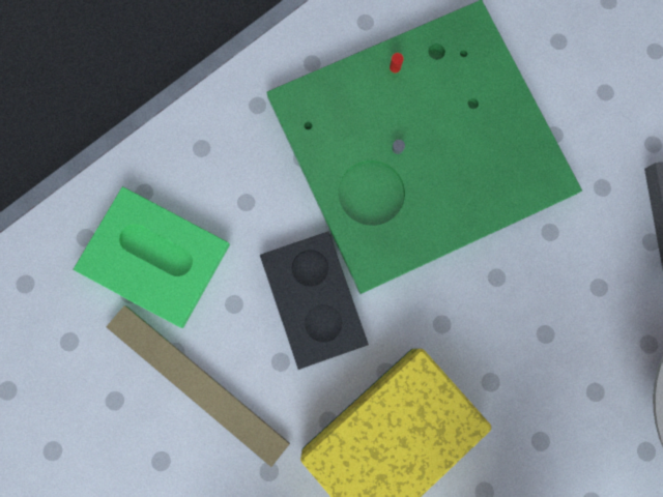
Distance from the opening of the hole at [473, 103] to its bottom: 0.6 cm
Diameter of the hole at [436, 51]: 1.2 cm
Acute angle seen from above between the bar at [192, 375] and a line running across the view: 39°
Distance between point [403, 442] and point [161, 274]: 18.5 cm
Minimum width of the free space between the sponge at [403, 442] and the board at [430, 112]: 4.6 cm
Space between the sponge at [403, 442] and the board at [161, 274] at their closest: 11.0 cm
